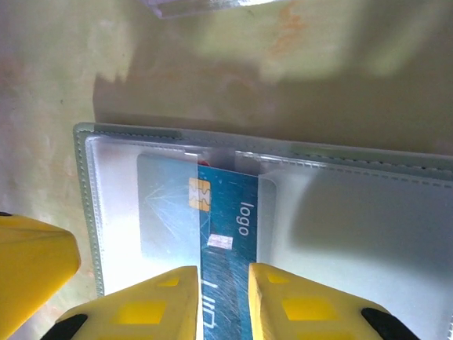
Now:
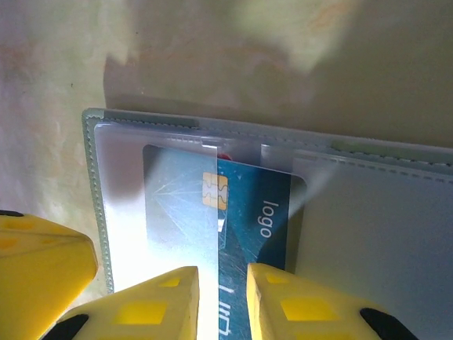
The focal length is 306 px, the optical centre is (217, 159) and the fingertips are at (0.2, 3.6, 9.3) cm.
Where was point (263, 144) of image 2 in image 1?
[237, 150]
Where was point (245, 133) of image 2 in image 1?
[222, 141]
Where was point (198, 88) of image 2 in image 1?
[179, 103]
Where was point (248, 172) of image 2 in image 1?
[227, 177]
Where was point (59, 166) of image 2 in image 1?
[49, 178]
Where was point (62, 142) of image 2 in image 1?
[51, 155]
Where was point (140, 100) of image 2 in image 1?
[128, 115]
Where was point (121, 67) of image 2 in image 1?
[110, 86]
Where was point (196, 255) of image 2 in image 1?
[183, 253]
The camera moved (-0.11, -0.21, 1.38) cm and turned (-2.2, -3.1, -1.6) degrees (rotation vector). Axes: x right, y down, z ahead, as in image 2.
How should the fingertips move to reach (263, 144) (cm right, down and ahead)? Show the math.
Same point in image 1: (237, 150)
Lens distortion: small
Corrected for the turn = (237, 150) rotated by (2.2, 3.1, 1.6) degrees = (254, 139)
Parallax in x = 254 - 263 = -9 px, too small to triangulate
Depth ~ 8.1 cm
Right of the camera = (x - centre x) * depth / focal length = (263 - 217) * 8.1 / 306 = 1.2 cm
Down from the camera = (y - centre y) * depth / focal length = (144 - 159) * 8.1 / 306 = -0.4 cm
From the fingertips = (right, down, depth) - fingertips = (1.2, -0.4, 8.1) - (0.2, 3.6, 9.3) = (1.0, -4.0, -1.2) cm
Is that point where the fingertips would close? no
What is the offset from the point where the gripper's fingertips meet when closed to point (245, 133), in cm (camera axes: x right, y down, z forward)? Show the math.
Same point in image 1: (222, 141)
Lens distortion: small
Corrected for the turn = (222, 141) rotated by (2.2, 3.1, 1.6) degrees = (239, 129)
Parallax in x = 239 - 245 = -6 px, too small to triangulate
Depth ~ 9.0 cm
Right of the camera = (x - centre x) * depth / focal length = (245 - 217) * 9.0 / 306 = 0.8 cm
Down from the camera = (y - centre y) * depth / focal length = (133 - 159) * 9.0 / 306 = -0.8 cm
From the fingertips = (right, down, depth) - fingertips = (0.8, -0.8, 9.0) - (0.2, 3.6, 9.3) = (0.6, -4.4, -0.3) cm
Is that point where the fingertips would close? no
